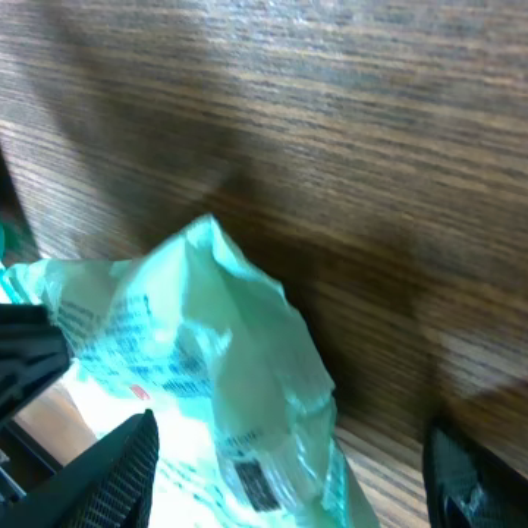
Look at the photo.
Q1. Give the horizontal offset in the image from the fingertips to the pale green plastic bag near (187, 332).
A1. 20 millimeters left

